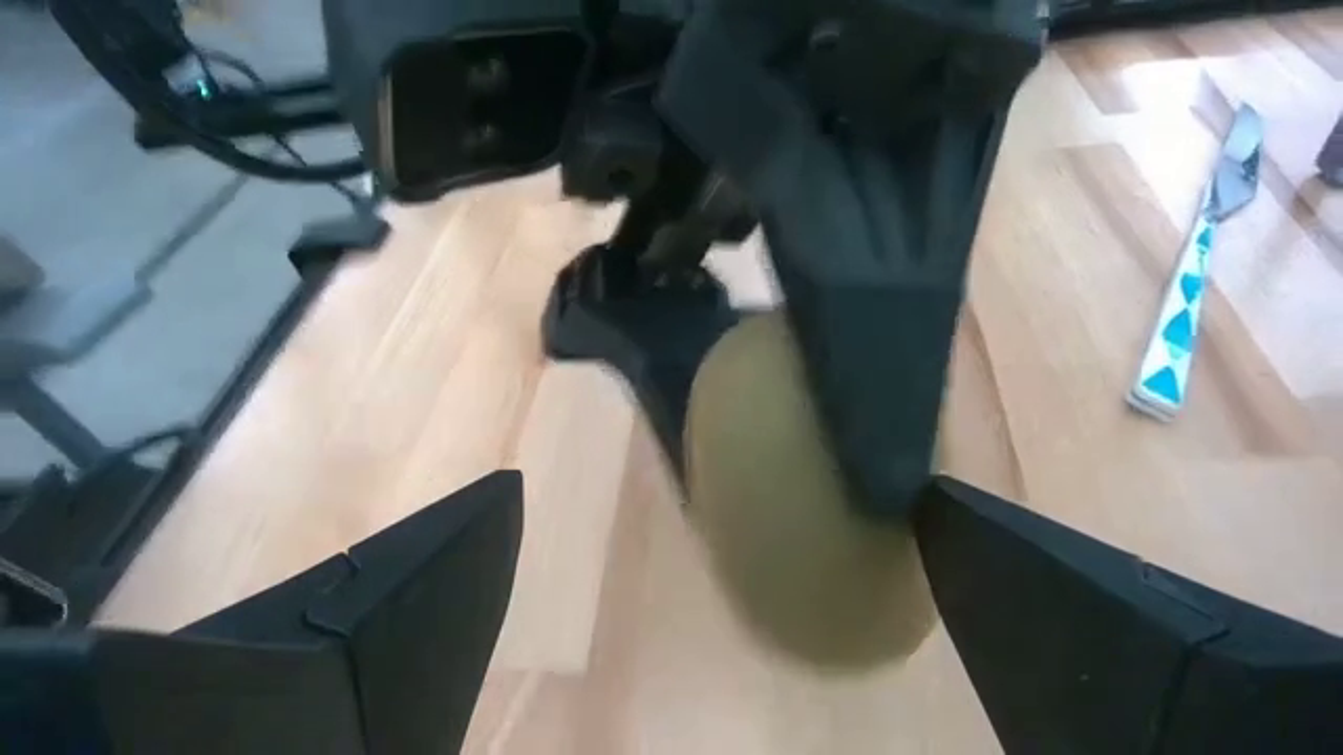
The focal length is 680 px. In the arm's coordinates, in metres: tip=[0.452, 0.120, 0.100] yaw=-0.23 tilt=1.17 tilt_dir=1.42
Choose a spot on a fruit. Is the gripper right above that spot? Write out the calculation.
Fruit: pixel (808, 533)
Spot straight below the gripper: (736, 514)
Gap right in the image ≈ 0.011 m
Gap up in the image ≈ -0.005 m
Image right, in the arm's axes = (cos(yaw), sin(yaw)) = (cos(-0.23), sin(-0.23)) = (0.974, -0.228)
Image up, in the arm's axes = (-sin(yaw), cos(yaw)) = (0.228, 0.974)
Move = gap right · image right + gap up · image up = 0.011 · (0.974, -0.228) + (-0.005) · (0.228, 0.974) = (0.010, -0.007) m
Target = tip + move = (0.452, 0.120) + (0.010, -0.007) = (0.462, 0.113) m
Distance to move = √(0.010² + (-0.007)²) = 0.012 m
Lined up (within 0.02 m)? 0.012 < 0.02, so yes
